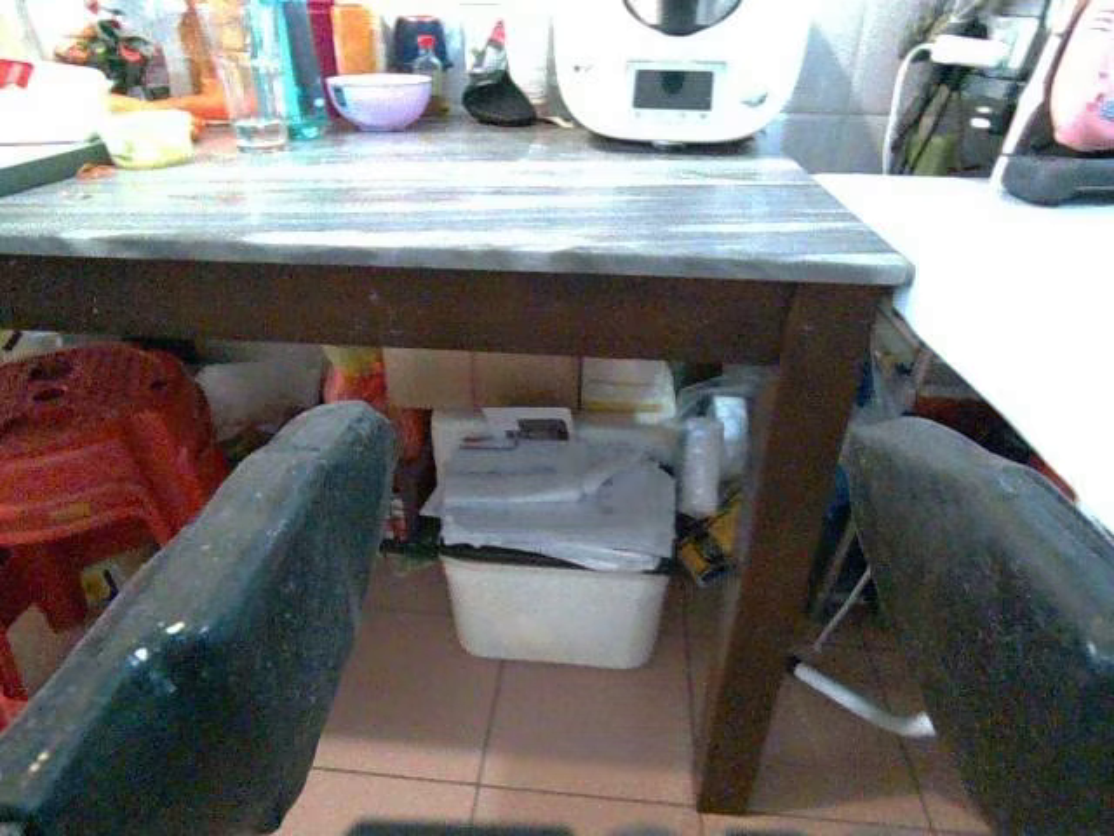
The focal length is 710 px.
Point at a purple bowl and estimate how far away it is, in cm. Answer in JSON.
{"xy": [373, 100], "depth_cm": 86.5}
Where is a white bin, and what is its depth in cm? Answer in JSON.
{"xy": [528, 613], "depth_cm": 94.8}
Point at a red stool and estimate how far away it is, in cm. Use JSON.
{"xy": [110, 457], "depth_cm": 75.6}
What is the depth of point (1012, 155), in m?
0.646
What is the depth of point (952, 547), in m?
0.076
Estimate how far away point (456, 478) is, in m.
0.957
